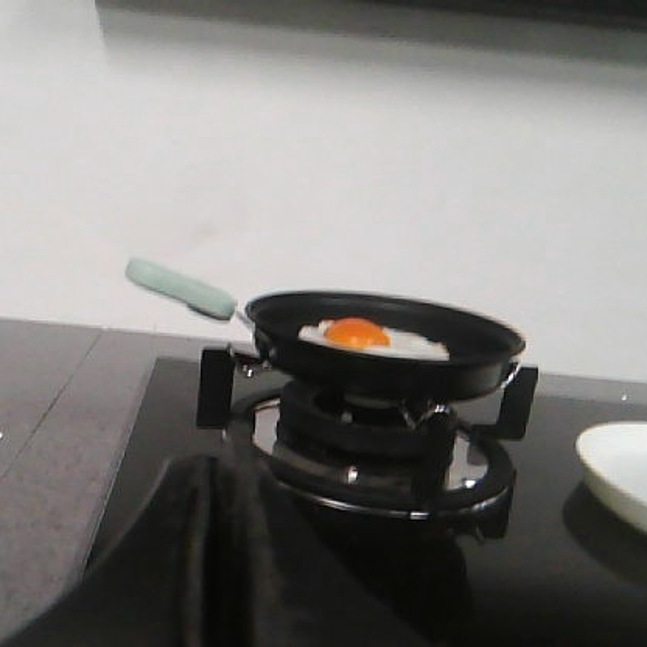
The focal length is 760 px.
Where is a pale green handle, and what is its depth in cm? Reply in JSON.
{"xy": [207, 299], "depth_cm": 40.9}
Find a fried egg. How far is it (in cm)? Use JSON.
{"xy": [352, 333], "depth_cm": 46.6}
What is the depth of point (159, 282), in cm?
40.0
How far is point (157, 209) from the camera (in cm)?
72.1
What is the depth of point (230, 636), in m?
0.09
